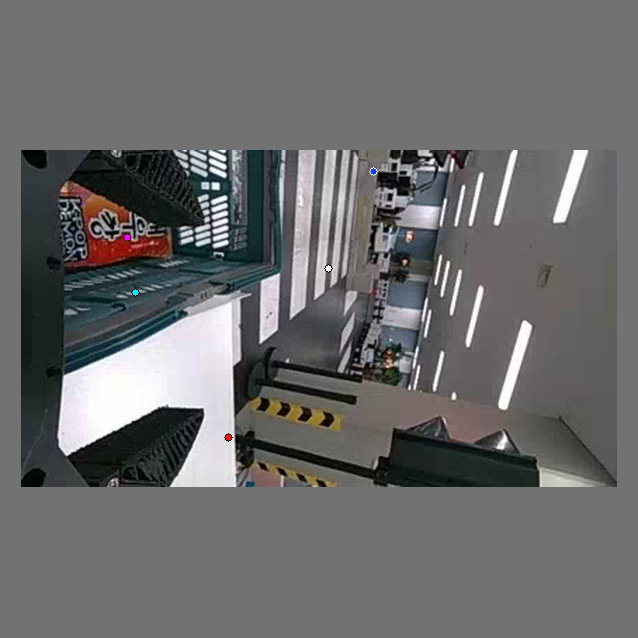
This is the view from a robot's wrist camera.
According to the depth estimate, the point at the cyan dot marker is 244 millimeters from the camera.
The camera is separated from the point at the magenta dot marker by 298 millimeters.
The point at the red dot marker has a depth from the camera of 670 millimeters.
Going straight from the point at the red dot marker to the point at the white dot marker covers 4171 millimeters.
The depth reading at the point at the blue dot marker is 6882 millimeters.
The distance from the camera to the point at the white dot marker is 4702 millimeters.
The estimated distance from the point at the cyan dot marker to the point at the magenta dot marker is 90 millimeters.
